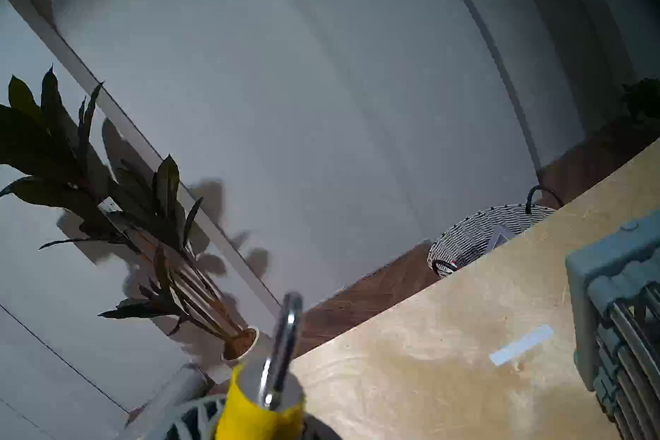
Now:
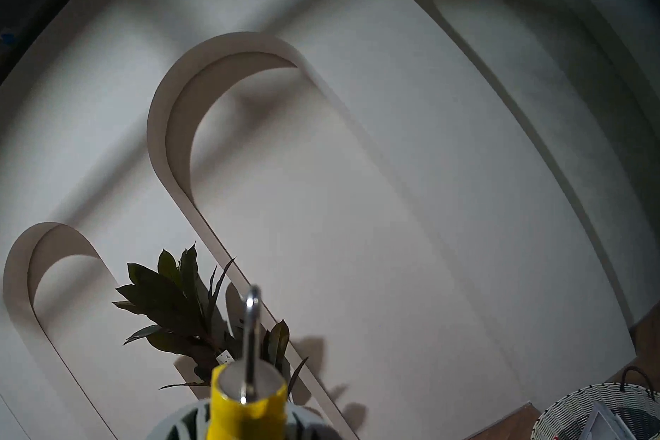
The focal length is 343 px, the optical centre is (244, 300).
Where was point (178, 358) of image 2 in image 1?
[60, 216]
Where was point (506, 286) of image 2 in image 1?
[408, 112]
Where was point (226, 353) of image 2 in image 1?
[110, 200]
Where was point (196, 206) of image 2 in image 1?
[61, 35]
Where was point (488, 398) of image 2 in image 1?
[386, 236]
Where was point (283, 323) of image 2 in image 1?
[170, 160]
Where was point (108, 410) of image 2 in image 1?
[0, 290]
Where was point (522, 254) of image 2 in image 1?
[425, 78]
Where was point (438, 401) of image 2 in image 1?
[338, 240]
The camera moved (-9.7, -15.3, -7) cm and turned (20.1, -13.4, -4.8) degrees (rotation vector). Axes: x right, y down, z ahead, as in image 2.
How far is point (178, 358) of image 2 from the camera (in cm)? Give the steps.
Same point in image 1: (60, 216)
Lens distortion: too large to triangulate
Depth by eye ≈ 165.1 cm
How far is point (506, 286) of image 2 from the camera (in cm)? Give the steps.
Same point in image 1: (408, 112)
Lens distortion: too large to triangulate
Depth by eye ≈ 120.4 cm
